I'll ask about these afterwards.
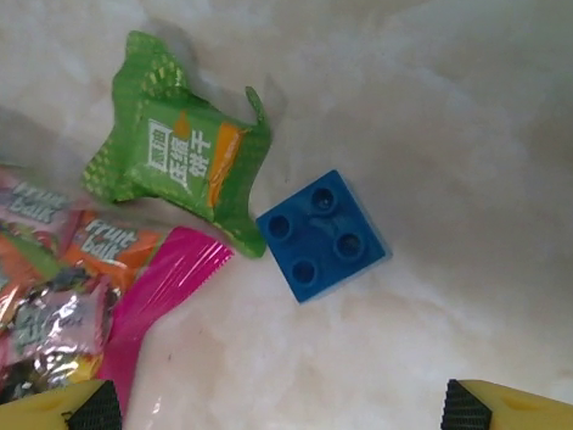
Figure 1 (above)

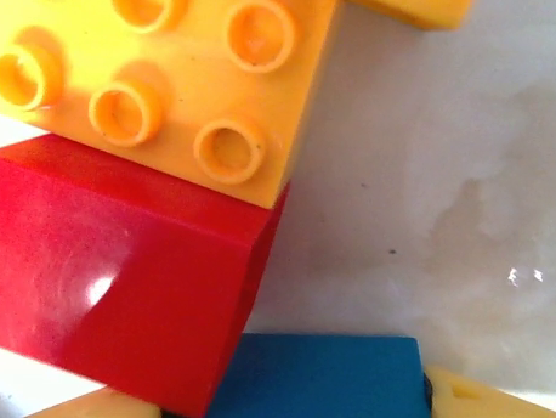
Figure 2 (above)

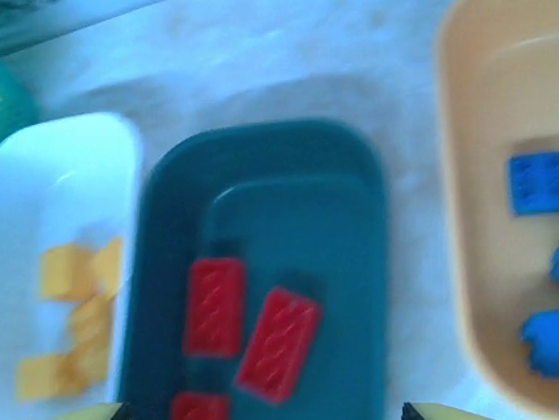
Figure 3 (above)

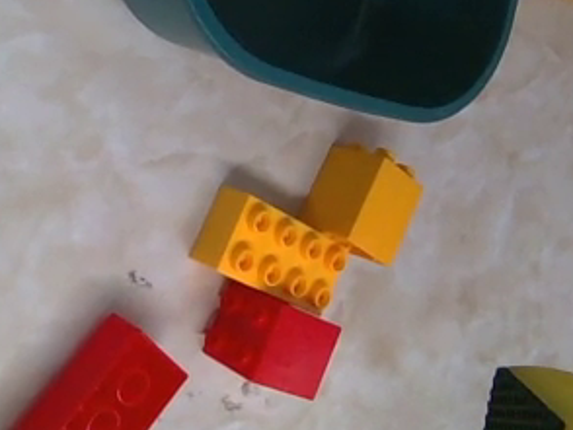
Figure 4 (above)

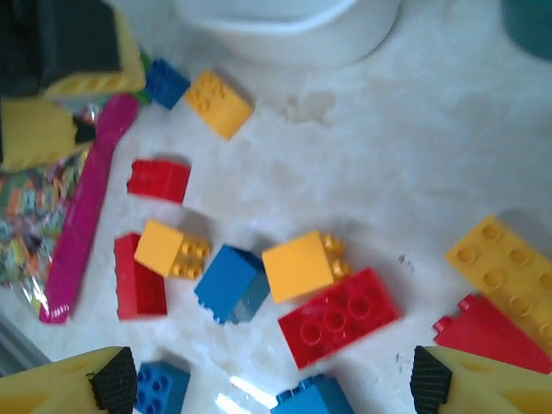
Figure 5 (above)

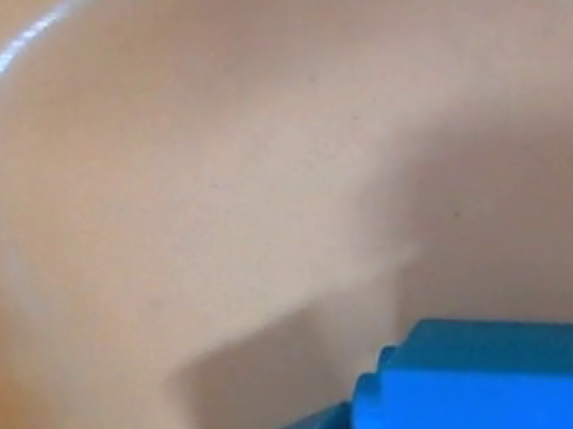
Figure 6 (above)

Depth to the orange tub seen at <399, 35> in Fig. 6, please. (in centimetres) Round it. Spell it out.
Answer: Thirteen centimetres
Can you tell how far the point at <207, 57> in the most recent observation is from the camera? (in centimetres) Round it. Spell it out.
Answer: Fourteen centimetres
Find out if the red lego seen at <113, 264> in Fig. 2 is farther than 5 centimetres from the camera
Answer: Yes
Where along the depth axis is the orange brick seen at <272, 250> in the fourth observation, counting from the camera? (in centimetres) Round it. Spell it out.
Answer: Thirty-one centimetres
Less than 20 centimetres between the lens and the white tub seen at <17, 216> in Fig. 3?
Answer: No
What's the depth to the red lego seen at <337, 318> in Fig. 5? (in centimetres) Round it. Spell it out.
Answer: Twenty-two centimetres
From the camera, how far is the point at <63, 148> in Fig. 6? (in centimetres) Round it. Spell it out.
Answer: Fifteen centimetres
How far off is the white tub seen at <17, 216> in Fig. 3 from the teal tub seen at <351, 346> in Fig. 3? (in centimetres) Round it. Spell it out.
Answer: Thirty-one centimetres
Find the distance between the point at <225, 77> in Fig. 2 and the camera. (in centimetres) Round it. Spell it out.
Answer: Seven centimetres
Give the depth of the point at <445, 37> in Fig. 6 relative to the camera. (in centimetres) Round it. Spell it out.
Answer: Thirteen centimetres
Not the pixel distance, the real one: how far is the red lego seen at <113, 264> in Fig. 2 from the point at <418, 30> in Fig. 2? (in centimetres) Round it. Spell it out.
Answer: Six centimetres
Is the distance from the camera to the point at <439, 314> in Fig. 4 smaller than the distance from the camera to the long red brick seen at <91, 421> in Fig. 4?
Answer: No
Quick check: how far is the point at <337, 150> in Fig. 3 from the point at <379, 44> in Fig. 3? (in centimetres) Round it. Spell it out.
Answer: Eleven centimetres
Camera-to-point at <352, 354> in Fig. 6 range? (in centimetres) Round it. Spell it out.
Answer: Fourteen centimetres
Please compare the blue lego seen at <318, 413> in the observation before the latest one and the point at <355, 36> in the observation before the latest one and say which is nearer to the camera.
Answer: The blue lego seen at <318, 413> in the observation before the latest one
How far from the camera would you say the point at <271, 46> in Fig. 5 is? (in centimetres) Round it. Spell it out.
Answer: Twenty-six centimetres
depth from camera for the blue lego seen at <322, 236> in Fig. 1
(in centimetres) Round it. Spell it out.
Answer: Fifteen centimetres
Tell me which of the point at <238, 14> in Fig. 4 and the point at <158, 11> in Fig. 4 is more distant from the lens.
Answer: The point at <238, 14> in Fig. 4
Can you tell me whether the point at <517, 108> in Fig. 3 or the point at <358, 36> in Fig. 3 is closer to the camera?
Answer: The point at <517, 108> in Fig. 3
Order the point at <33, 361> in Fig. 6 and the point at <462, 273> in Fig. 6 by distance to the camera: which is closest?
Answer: The point at <462, 273> in Fig. 6
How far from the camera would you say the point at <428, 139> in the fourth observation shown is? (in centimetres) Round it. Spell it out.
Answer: Thirty-nine centimetres
